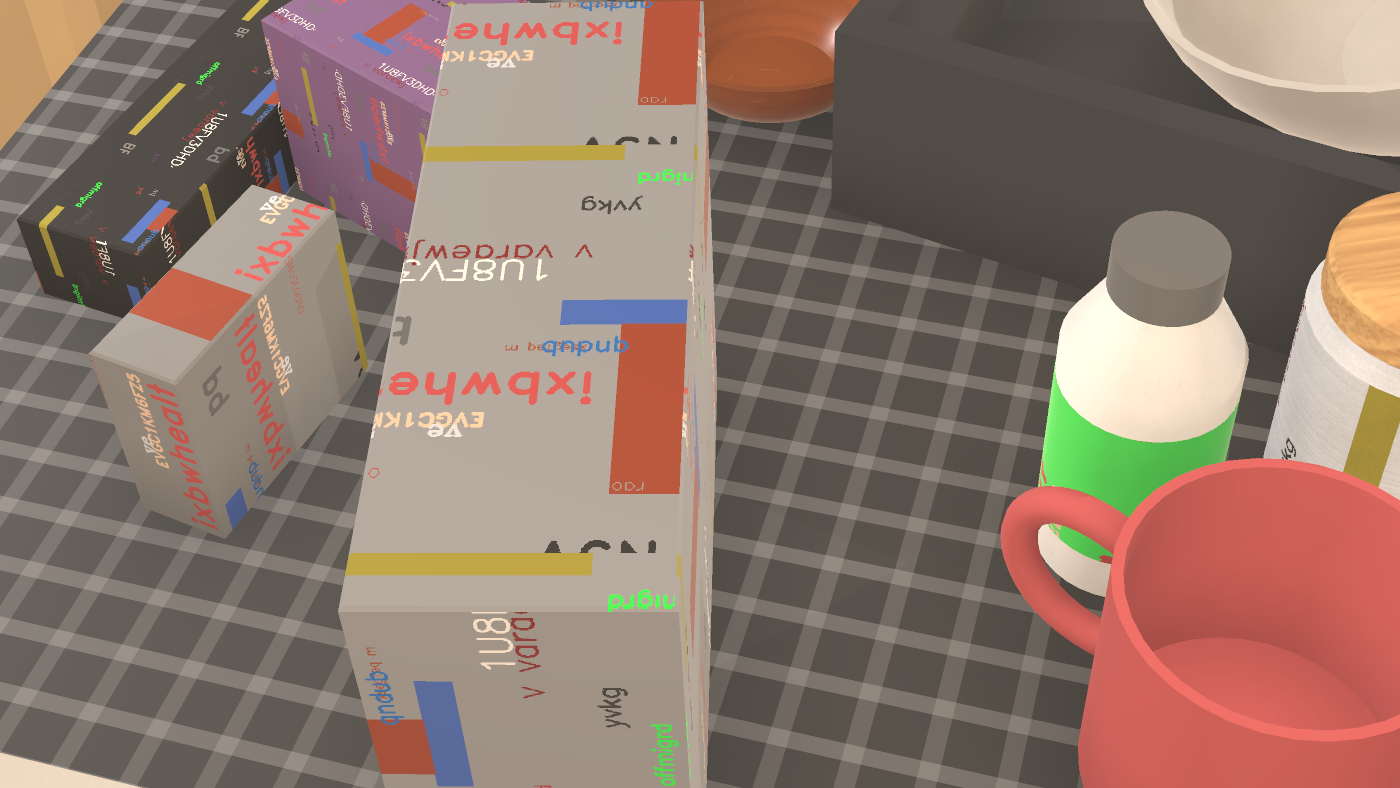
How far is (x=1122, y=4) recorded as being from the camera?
765 millimetres

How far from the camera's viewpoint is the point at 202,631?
0.574 meters

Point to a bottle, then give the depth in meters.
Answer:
[1141,379], 0.514 meters

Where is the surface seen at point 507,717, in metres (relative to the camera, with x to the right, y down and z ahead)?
(-0.040, 0.068, 0.417)

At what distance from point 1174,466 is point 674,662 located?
0.616 ft

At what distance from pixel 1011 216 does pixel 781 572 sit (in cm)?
15.4

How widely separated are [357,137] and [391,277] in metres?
0.049

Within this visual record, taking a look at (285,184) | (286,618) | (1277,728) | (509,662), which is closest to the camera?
(509,662)

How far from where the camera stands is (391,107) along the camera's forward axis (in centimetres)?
63.2

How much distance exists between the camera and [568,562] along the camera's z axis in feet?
1.305

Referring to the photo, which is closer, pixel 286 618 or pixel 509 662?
pixel 509 662

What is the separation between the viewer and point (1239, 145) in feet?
1.947

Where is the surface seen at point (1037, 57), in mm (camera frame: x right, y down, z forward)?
(126, -126, 744)

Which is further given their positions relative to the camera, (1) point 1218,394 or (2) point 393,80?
(2) point 393,80

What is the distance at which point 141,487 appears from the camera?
0.599 m

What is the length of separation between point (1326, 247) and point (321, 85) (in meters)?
0.323

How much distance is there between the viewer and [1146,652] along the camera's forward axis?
466 mm

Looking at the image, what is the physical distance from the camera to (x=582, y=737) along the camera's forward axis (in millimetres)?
422
